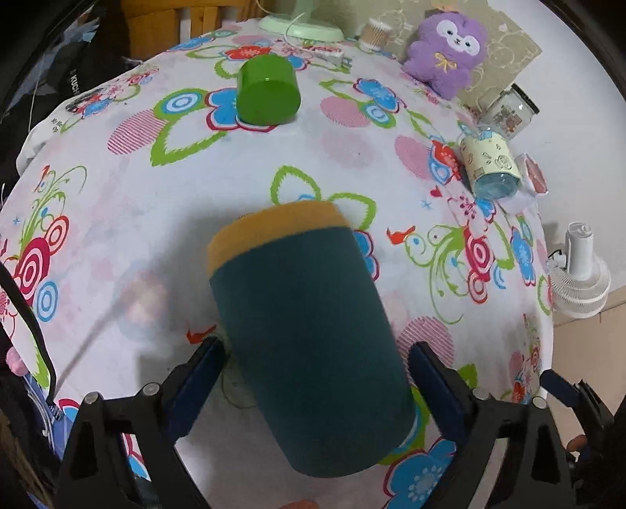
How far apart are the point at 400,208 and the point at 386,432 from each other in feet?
0.52

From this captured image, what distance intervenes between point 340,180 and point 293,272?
11.7 centimetres

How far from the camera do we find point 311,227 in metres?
0.08

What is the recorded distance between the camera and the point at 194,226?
5.05 inches

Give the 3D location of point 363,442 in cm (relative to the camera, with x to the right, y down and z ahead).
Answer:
(1.7, 6.0, 6.9)

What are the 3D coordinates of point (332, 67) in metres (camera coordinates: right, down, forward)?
(0.023, -0.282, 0.238)

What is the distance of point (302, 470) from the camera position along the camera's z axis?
0.07m

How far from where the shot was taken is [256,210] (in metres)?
0.14

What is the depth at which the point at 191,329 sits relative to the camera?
0.11 m

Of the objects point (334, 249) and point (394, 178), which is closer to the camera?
point (334, 249)

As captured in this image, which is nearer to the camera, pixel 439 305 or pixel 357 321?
pixel 357 321

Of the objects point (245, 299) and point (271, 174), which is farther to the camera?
point (271, 174)

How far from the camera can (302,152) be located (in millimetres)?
167

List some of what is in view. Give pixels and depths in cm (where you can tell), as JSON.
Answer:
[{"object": "yellow rim band", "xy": [279, 228]}, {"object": "flowered tablecloth", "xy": [117, 219], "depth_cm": 11.4}, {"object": "green cup", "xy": [268, 96], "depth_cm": 13.8}]

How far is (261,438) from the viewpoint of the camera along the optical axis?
104 millimetres

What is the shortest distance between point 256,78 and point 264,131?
4.7cm

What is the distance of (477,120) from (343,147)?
382mm

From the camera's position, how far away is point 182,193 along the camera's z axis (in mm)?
132
